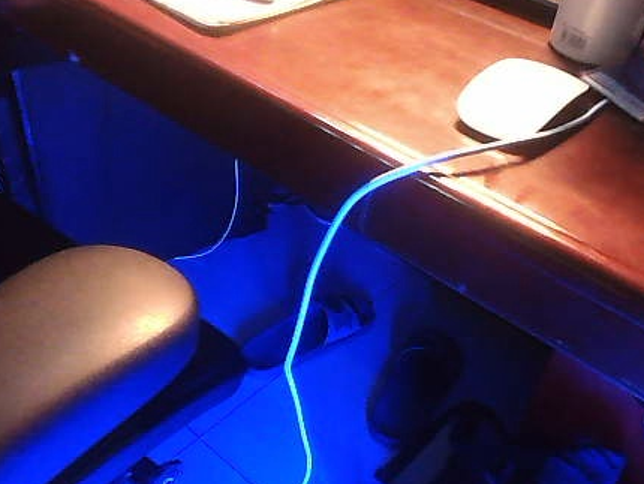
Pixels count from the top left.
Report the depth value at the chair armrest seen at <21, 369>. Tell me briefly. Estimated at 0.311 metres.
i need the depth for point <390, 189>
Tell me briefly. Depth: 0.396 metres.
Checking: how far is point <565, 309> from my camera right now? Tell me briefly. Close to 0.347 metres.
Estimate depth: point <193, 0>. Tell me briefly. 0.508 metres or so.
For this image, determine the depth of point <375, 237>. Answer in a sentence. The camera is 0.420 metres from point <375, 237>.
